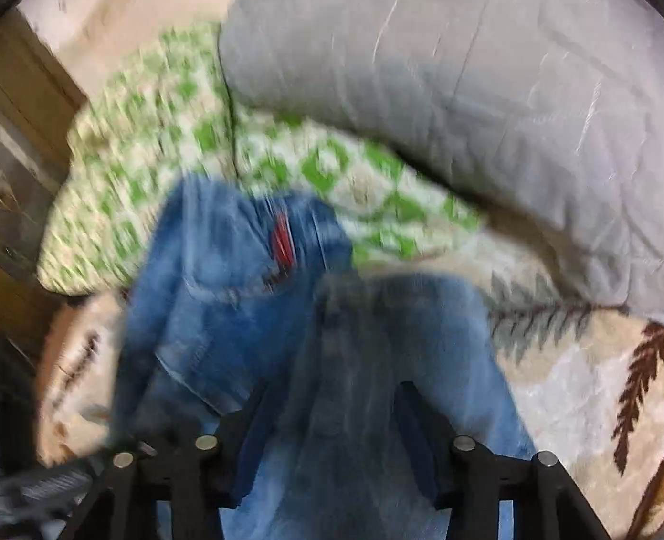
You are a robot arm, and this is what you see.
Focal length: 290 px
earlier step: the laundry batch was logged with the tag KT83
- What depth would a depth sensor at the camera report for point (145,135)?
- Roughly 24.8 cm from the viewpoint.
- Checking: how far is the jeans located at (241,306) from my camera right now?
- 21.7 cm or so.
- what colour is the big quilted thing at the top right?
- grey
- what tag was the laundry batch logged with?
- KT83
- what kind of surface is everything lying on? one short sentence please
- it's all lying on a beige fabric with a leafy print.
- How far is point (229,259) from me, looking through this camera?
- About 21.4 cm.
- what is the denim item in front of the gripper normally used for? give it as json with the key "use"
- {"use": "worn as clothing"}
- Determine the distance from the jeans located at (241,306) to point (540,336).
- Close to 22.4 cm.
